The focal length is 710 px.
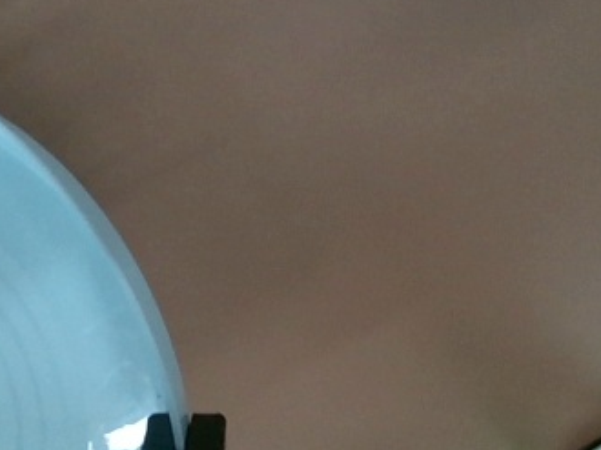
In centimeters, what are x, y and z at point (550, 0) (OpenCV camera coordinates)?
(18.5, -16.7, 53.4)

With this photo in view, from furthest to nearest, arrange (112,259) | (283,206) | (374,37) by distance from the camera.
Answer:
(283,206) > (374,37) > (112,259)

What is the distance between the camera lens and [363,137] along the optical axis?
1.826 ft

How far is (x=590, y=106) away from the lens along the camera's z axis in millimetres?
577

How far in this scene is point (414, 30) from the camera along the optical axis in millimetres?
526

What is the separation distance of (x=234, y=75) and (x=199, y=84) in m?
0.03

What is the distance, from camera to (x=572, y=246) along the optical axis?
2.069 feet

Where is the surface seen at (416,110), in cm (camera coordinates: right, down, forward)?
(8.8, -8.9, 55.4)

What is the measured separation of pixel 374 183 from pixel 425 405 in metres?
0.23

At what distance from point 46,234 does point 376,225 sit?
1.496 feet

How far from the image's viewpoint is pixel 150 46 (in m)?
0.50

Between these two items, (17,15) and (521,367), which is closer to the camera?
(17,15)

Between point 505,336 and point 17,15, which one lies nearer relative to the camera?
point 17,15

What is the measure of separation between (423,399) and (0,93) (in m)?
0.46

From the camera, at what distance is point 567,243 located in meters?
0.63

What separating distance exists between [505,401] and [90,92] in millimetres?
474

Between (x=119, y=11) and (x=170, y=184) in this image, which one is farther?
(x=170, y=184)

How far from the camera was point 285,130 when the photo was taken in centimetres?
54.3

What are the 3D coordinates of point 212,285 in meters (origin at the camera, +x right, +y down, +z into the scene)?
(-0.075, 0.050, 0.590)

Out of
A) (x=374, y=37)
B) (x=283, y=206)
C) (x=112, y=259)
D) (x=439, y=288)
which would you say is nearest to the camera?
(x=112, y=259)

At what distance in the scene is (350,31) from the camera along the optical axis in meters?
0.52

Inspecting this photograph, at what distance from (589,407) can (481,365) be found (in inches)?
4.99

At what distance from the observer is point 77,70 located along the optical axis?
498mm
